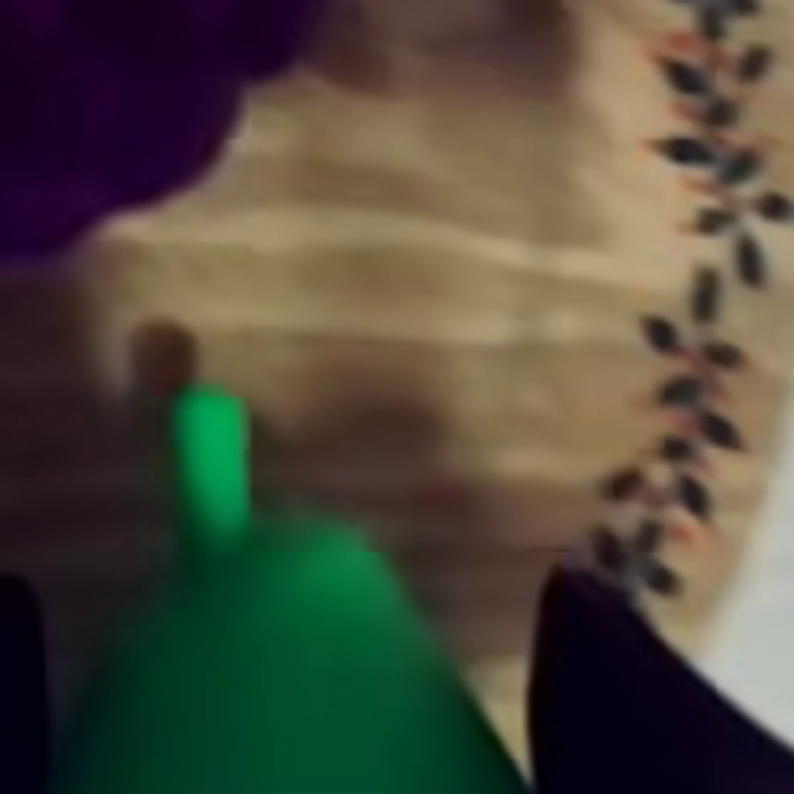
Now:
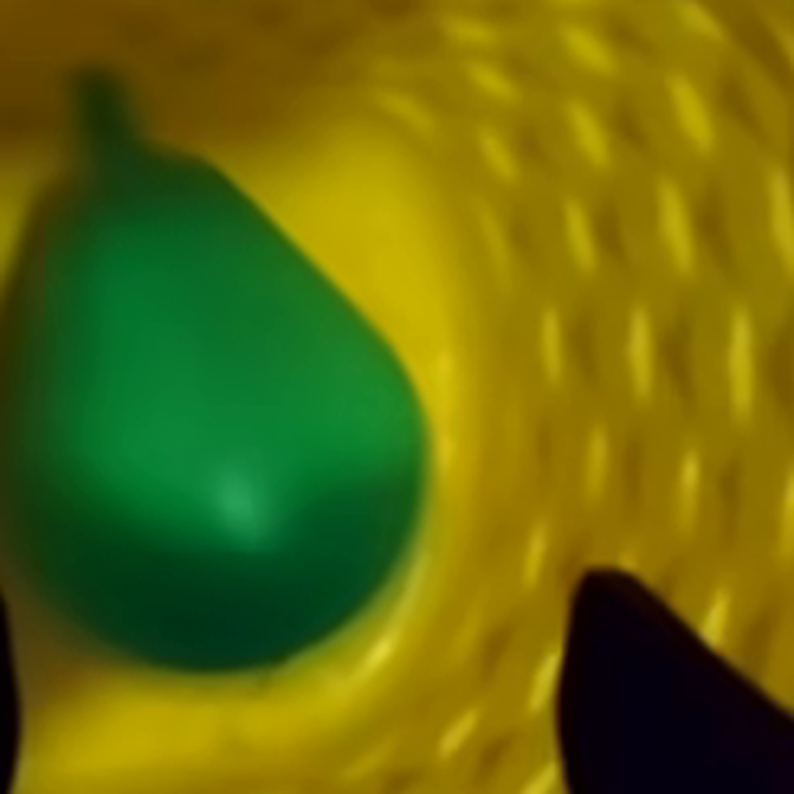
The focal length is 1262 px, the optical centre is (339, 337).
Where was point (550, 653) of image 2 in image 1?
out of view
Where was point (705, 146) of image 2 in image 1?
out of view
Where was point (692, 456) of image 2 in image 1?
out of view
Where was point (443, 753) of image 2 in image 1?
out of view
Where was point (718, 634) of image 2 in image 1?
out of view
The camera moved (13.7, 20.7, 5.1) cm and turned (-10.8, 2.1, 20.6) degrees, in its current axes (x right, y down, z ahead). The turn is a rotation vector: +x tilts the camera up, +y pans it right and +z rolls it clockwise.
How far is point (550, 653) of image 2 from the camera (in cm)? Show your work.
In image 1: out of view, so can't triangulate
Estimated depth ≈ 23.1 cm
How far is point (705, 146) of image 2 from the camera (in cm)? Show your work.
In image 1: out of view, so can't triangulate
Estimated depth ≈ 18.2 cm
